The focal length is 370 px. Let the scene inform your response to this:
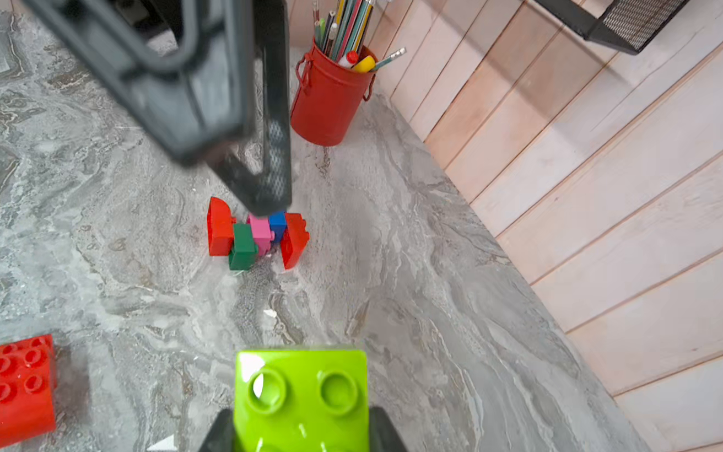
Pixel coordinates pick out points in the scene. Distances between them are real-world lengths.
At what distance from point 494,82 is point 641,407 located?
426mm

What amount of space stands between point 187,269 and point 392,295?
225 mm

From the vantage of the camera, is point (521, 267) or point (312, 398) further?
point (521, 267)

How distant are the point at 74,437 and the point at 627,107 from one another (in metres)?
0.610

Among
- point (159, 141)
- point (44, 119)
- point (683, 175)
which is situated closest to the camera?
point (159, 141)

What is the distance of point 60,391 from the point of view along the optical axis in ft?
0.776

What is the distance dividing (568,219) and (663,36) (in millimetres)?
205

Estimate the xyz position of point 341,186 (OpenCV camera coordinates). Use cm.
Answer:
(-3.2, -5.1, 50.9)

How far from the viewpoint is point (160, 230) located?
1.135 feet

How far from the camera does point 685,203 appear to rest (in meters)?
0.443

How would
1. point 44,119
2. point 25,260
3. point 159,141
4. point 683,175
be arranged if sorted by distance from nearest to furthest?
point 159,141 → point 25,260 → point 44,119 → point 683,175

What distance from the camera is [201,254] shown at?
0.351 metres

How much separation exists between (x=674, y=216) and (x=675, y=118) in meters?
0.096

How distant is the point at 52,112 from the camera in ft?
1.206

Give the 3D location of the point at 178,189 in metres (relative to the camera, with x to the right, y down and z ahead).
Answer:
(-0.205, -0.038, 0.384)

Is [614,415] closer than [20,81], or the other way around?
[20,81]

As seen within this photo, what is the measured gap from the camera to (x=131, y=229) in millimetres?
332

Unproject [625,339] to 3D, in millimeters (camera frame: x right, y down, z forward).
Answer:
(303, 124, 491)

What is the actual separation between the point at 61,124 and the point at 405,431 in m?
0.463

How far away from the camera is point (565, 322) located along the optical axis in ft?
1.763

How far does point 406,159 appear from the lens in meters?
0.620

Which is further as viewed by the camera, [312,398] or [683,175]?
[683,175]

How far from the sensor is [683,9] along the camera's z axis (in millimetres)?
428
